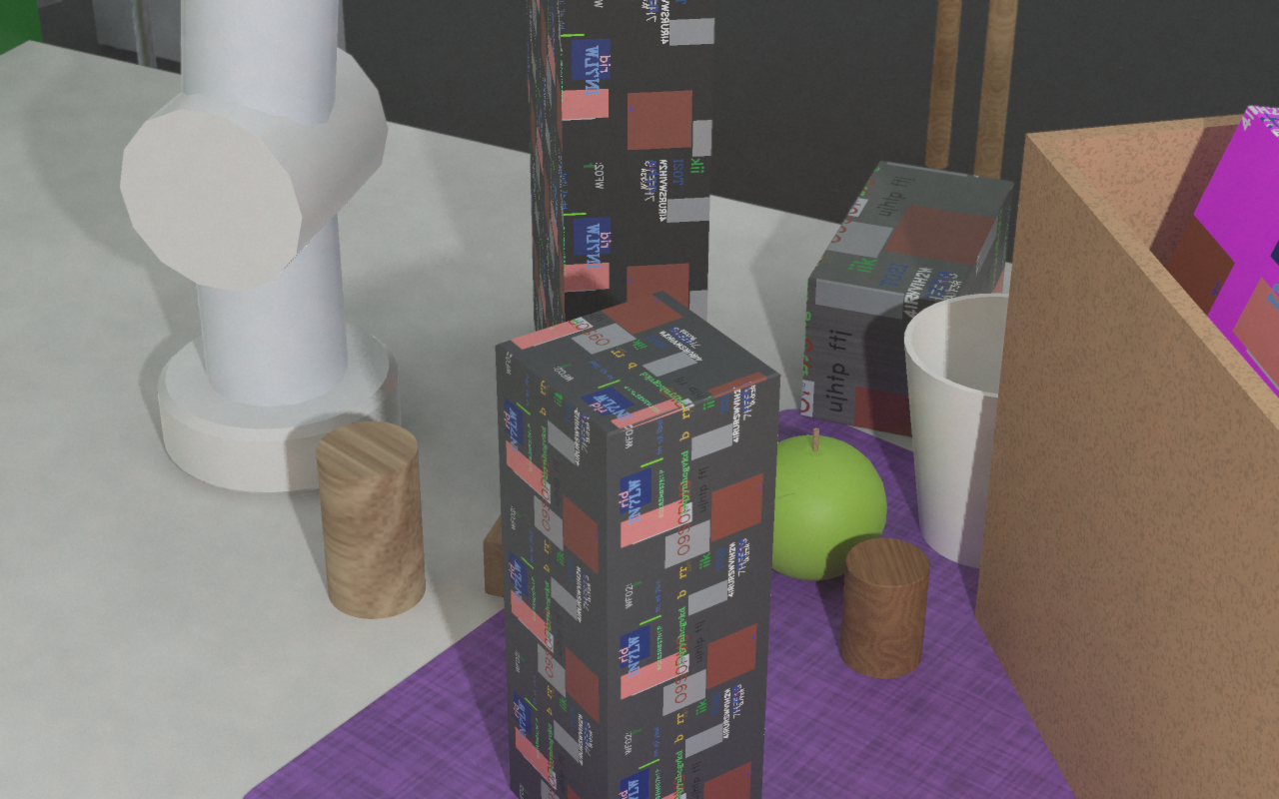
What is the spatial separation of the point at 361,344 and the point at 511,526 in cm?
30.4

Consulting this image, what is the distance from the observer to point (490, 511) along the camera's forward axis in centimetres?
98.6

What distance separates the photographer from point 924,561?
2.871 feet

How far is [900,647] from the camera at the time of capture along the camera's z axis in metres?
0.878

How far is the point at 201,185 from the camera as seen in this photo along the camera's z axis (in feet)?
3.033

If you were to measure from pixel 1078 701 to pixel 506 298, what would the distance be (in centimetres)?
44.0

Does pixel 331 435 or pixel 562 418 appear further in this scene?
pixel 331 435

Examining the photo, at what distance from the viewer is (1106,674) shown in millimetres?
784

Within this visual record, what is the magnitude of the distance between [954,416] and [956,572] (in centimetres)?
7.9

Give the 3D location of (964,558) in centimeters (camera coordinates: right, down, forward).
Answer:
(13.9, 6.8, 94.9)

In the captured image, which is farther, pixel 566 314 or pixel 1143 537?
pixel 566 314

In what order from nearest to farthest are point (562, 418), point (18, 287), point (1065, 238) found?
point (562, 418), point (1065, 238), point (18, 287)

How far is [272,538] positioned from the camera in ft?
3.174

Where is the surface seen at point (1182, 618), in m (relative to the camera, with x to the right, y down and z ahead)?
(0.175, 0.071, 0.715)

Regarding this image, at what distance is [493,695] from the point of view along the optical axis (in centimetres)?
87.6

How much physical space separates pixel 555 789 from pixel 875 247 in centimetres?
35.2

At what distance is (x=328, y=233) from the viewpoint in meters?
0.971
